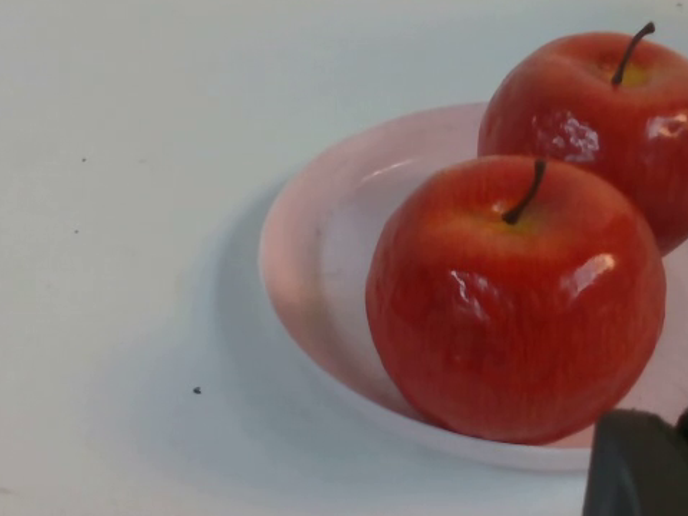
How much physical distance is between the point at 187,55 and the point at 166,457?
10.29 inches

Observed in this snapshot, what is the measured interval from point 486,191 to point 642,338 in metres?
0.06

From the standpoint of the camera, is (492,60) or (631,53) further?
(492,60)

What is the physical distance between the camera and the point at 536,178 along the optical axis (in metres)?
0.24

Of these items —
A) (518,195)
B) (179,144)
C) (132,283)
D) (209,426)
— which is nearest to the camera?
(518,195)

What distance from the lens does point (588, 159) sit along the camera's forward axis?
26.4 centimetres

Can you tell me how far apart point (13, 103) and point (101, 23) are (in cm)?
9.0

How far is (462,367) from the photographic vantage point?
223 millimetres

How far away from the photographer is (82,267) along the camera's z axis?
332 mm

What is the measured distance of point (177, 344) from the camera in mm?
299

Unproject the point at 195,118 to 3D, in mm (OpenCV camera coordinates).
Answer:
(-70, -66, 413)

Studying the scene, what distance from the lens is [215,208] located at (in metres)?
0.36

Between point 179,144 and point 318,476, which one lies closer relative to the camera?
point 318,476

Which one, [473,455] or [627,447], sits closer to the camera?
[627,447]

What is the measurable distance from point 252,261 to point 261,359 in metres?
0.05

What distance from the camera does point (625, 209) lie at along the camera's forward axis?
0.764 feet

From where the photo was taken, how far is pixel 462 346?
22.0 cm

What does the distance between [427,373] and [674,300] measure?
0.12 m

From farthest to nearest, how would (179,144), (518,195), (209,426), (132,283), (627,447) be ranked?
(179,144) → (132,283) → (209,426) → (518,195) → (627,447)

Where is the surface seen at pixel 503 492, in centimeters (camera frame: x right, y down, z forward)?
(4.6, 6.8, 25.1)

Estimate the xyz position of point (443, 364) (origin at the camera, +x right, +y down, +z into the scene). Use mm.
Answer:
(26, 28, 226)

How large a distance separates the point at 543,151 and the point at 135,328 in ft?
0.49

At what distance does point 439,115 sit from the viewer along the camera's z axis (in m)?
0.37
